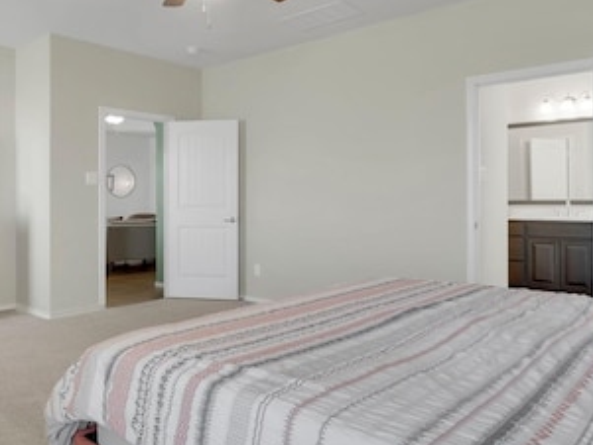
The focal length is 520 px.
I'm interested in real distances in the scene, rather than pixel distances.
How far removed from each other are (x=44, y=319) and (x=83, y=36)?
8.69 ft

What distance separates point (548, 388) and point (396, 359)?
0.38 metres

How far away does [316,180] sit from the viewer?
201 inches

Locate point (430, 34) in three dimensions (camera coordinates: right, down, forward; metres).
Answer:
(1.07, -1.56, 4.35)

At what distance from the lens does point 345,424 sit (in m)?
1.14

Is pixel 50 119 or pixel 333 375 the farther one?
pixel 50 119

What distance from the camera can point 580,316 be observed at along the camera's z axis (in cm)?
226

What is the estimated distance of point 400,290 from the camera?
2.69m

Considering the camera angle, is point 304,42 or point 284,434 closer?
point 284,434

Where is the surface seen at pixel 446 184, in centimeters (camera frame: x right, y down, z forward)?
(117, -32, 434)

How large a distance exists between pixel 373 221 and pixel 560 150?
2392 mm

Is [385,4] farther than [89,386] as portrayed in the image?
Yes

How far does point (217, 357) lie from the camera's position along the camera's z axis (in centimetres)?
151

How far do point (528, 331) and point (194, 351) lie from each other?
47.2 inches

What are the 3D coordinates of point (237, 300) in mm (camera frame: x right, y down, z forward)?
(-673, 827, 5628)

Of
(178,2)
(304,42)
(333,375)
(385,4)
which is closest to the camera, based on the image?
(333,375)

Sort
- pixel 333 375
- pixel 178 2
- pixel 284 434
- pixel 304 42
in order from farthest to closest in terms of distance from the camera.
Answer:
1. pixel 304 42
2. pixel 178 2
3. pixel 333 375
4. pixel 284 434

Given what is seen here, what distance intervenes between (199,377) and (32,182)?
13.6 ft

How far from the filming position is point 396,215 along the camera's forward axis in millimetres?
4614

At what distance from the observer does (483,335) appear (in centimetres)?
191

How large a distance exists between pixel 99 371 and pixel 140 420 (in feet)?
0.82

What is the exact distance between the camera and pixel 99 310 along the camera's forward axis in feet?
16.2

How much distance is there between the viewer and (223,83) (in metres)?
5.79
